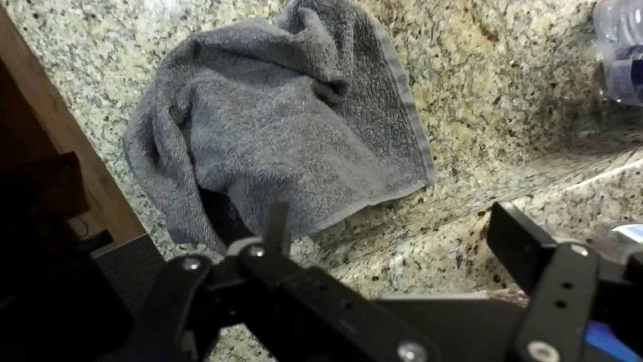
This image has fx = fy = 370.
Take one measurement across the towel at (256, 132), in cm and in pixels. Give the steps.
Physical size: about 32.8 cm
Edge pixels: (133, 175), (408, 81)
Apparent size = sqrt((408 - 133)^2 + (175 - 81)^2) = 291 px
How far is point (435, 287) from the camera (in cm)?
38.8
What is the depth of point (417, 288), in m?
0.390
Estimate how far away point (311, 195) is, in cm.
32.2
